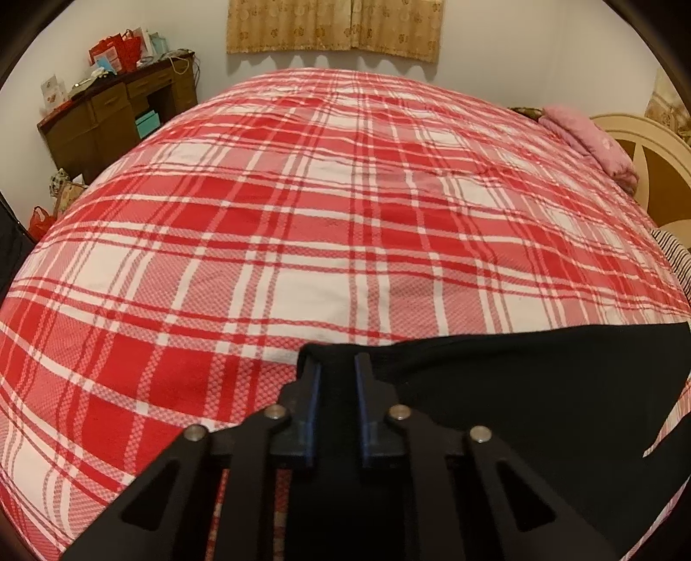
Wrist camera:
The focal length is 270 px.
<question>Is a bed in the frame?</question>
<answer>Yes.</answer>
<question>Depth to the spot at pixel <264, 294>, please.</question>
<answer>142 mm.</answer>
